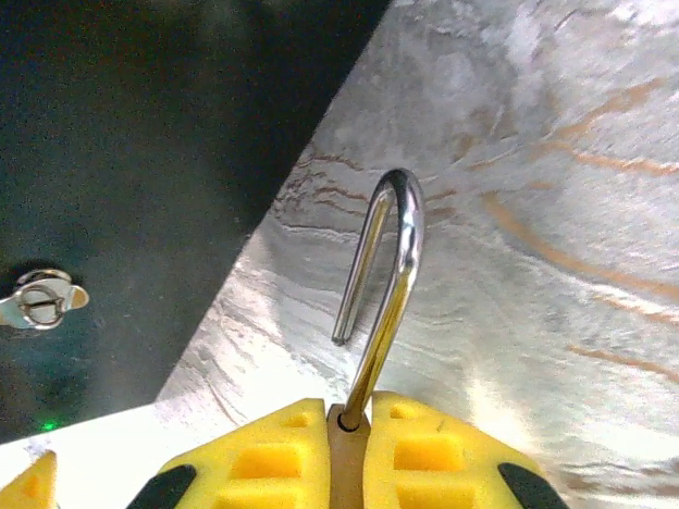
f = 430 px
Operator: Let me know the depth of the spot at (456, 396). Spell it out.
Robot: three inches
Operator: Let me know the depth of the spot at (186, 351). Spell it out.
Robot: seven inches
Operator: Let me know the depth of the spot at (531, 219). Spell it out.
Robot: three inches
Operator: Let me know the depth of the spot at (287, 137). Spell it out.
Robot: four inches
